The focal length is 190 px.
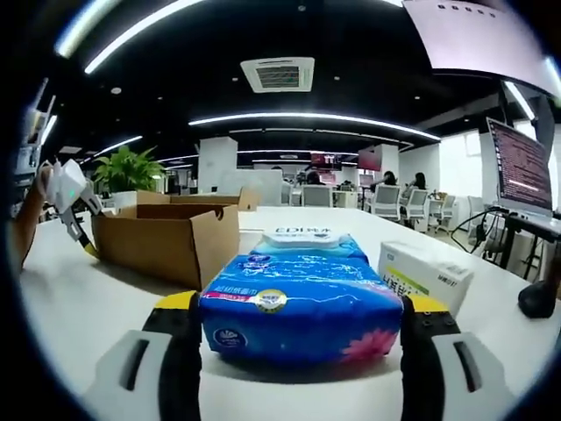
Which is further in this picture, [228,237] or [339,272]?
[228,237]

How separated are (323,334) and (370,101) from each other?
3.816 metres

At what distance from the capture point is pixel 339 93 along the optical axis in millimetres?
2710

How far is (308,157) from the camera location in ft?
15.696

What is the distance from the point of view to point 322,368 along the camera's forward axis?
0.096 metres

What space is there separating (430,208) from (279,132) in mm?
4355

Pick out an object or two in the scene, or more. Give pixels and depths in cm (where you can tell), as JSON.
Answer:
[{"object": "shoe box", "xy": [166, 239], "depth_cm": 18.5}, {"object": "blue tissue pack", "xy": [298, 298], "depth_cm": 10.2}, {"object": "counter", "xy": [79, 307]}, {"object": "white carton", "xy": [425, 272], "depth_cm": 13.1}]

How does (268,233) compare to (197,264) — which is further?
(268,233)

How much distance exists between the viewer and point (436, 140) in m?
3.596

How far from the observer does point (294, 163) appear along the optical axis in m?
4.798

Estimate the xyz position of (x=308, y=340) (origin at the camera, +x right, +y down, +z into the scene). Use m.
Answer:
(0.009, 0.073, 0.088)

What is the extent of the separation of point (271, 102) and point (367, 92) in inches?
72.22

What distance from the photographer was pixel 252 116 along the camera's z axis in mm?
3622

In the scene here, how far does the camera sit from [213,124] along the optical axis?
3.878 m

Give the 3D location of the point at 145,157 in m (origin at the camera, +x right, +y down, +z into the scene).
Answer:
(-0.684, -0.262, 0.616)

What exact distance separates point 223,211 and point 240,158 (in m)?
5.055

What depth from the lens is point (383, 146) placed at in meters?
4.682

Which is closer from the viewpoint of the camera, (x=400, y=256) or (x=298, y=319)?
(x=298, y=319)
